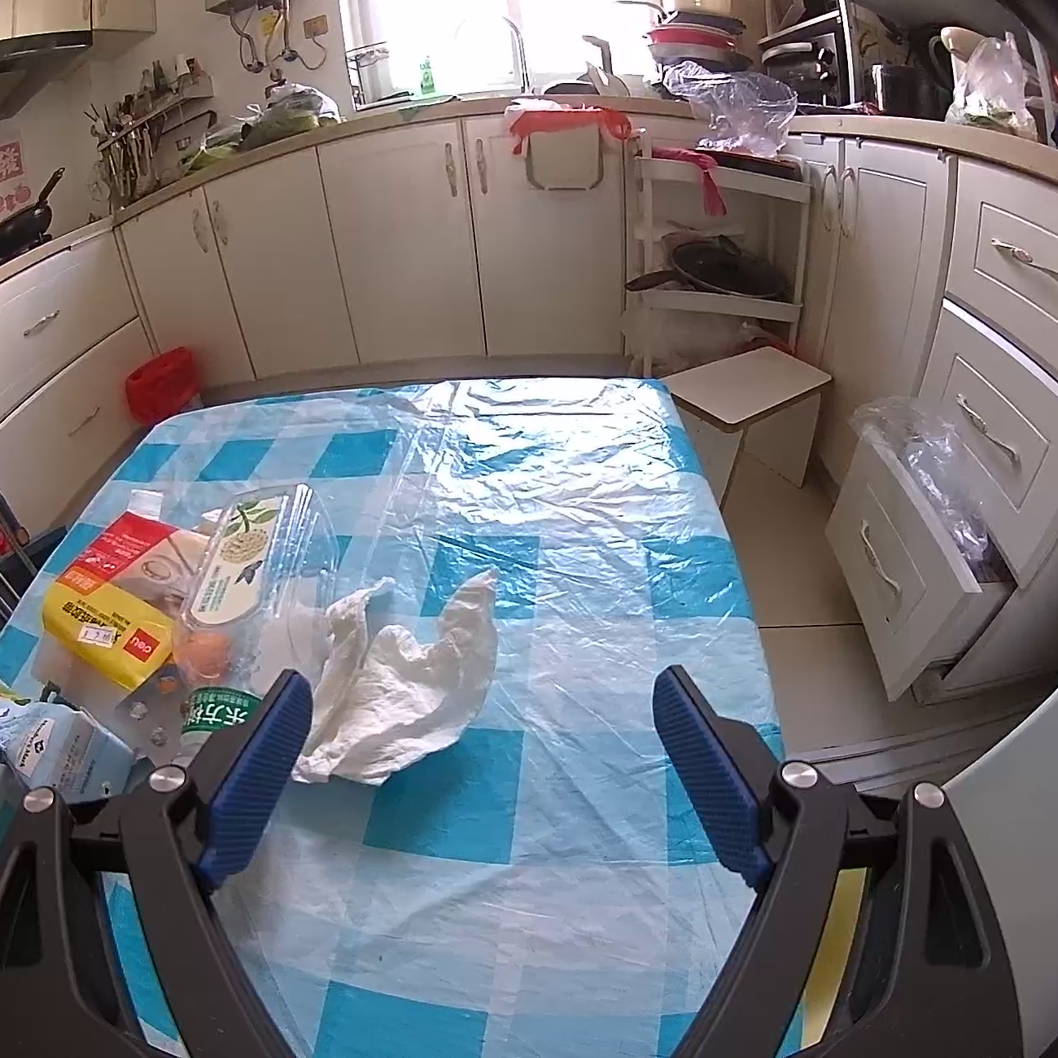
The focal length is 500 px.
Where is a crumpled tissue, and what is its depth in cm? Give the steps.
Position in the image: (402, 684)
Opposite edges: (324, 660), (486, 692)
Span in pixels = √((486 − 324)² + (692 − 660)²) = 165 px
Actual span ≈ 6.7 cm
Depth = focal length × actual span ÷ span in pixels = 500 × 6.7 ÷ 165 = 20.3 cm
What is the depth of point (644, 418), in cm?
34.4
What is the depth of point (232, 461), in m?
0.368
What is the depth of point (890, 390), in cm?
57.6
